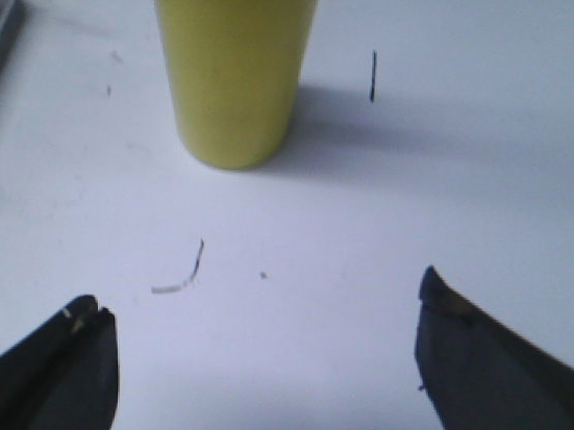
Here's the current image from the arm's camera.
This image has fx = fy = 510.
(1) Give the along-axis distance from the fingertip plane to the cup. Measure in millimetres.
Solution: Close to 77 millimetres.
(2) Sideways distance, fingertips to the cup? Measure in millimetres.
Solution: Around 10 millimetres left.
